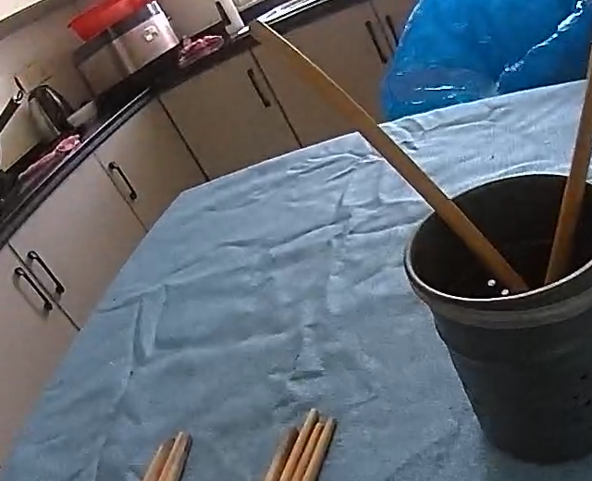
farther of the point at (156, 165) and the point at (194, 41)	the point at (194, 41)
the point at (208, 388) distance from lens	37.7cm
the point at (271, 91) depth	165.0cm
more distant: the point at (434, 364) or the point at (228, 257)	the point at (228, 257)
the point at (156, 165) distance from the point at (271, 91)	39.9cm
